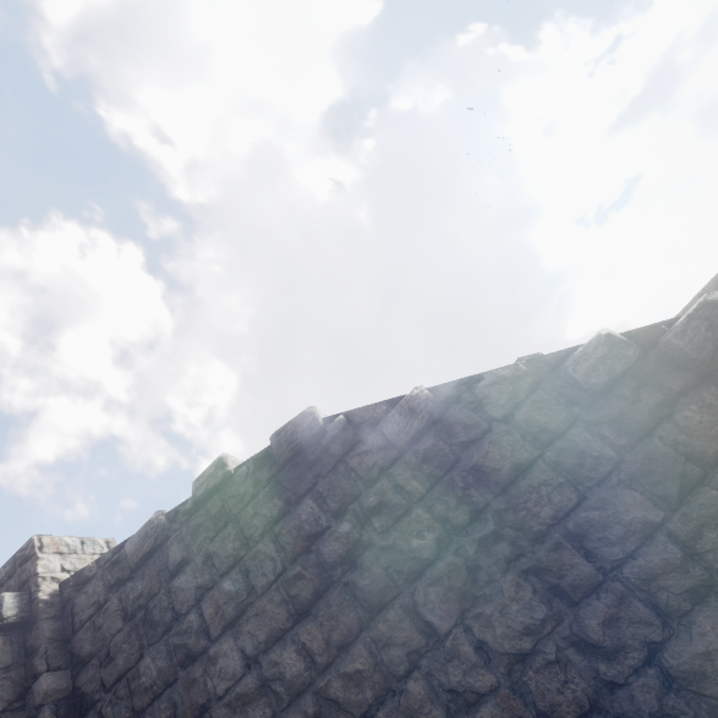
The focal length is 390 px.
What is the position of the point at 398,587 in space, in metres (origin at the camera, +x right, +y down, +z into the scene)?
(0.36, 2.11, 3.50)

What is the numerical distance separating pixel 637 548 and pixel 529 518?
2.57ft

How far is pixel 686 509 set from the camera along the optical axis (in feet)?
9.57

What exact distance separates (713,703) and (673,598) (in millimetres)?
583

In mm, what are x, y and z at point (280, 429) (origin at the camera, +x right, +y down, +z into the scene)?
(-968, 909, 4855)

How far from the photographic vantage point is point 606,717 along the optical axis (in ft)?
8.42

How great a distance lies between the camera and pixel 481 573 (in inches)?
129

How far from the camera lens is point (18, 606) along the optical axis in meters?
5.04

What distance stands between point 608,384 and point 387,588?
2.77 meters

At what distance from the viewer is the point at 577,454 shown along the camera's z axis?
341 cm

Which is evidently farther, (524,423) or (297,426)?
(297,426)

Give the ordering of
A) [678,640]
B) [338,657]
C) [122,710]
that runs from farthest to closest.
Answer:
[122,710] > [338,657] > [678,640]

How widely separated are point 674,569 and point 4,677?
695 cm

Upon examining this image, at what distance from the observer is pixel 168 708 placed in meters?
3.93

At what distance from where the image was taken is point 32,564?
5.48 m

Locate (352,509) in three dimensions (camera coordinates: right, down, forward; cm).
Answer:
(-6, 159, 404)

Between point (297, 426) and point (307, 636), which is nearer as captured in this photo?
point (307, 636)

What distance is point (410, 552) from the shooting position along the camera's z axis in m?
3.60

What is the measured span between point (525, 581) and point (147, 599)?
4.34 m

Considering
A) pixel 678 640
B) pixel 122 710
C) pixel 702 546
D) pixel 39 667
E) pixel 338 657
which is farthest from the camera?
pixel 39 667

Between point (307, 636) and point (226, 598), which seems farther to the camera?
point (226, 598)

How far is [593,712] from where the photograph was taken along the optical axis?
2604 mm

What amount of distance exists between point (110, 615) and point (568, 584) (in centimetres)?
524
